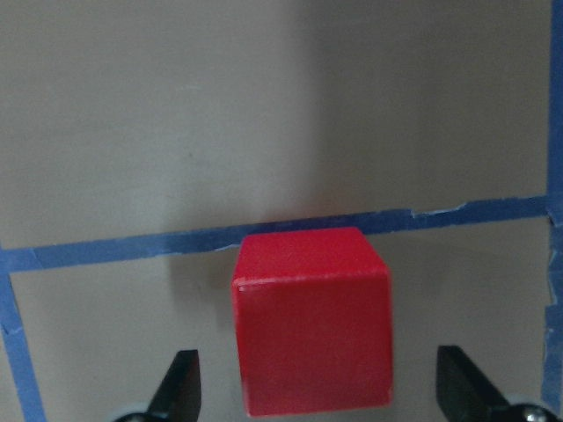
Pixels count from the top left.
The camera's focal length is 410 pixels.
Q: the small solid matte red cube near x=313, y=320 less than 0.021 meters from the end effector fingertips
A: No.
